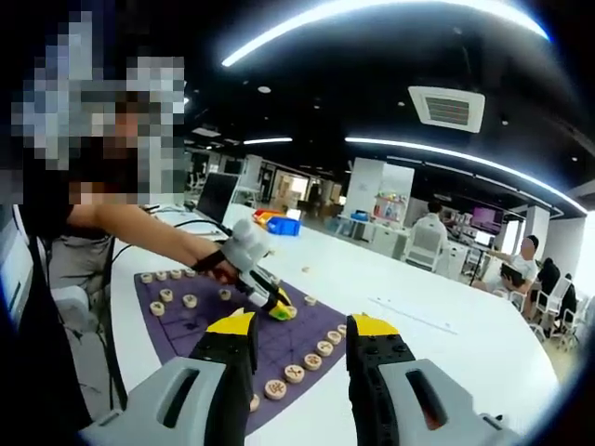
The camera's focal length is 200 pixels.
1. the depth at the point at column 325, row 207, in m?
I'd say 5.737 meters.
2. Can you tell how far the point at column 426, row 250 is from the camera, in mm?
Roughly 2275 millimeters.
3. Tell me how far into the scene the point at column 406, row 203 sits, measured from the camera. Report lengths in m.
It's roughly 3.634 meters from the lens.
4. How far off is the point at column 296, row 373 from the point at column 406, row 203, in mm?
I get 4108 millimeters.
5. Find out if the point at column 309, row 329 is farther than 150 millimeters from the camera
Yes.
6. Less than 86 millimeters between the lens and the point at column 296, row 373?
No.
